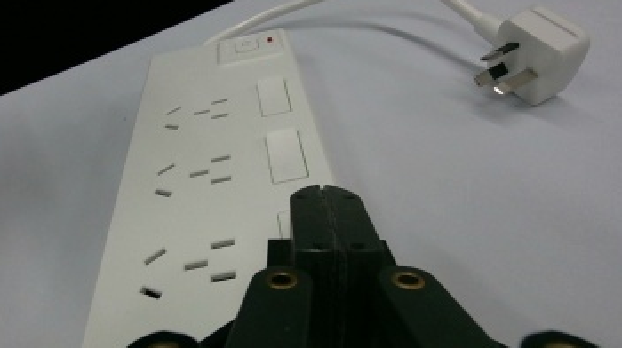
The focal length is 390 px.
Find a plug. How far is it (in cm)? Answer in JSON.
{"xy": [534, 61], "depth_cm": 17.4}
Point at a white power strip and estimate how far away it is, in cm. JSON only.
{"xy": [224, 153], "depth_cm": 16.1}
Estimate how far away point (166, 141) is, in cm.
17.5
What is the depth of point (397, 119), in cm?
19.7
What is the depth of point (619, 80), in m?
0.19
